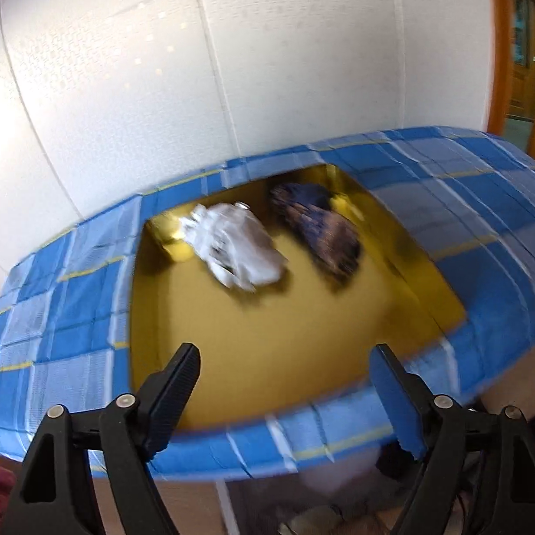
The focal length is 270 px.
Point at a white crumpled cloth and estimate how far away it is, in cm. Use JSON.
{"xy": [238, 244], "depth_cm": 26.6}
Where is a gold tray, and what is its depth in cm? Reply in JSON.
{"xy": [286, 331], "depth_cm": 25.2}
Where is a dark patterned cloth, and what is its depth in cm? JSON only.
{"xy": [320, 227], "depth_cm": 26.6}
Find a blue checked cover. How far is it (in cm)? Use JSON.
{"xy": [494, 231], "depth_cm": 27.3}
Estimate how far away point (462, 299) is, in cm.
22.6
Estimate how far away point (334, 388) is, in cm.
21.3
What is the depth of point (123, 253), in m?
0.36
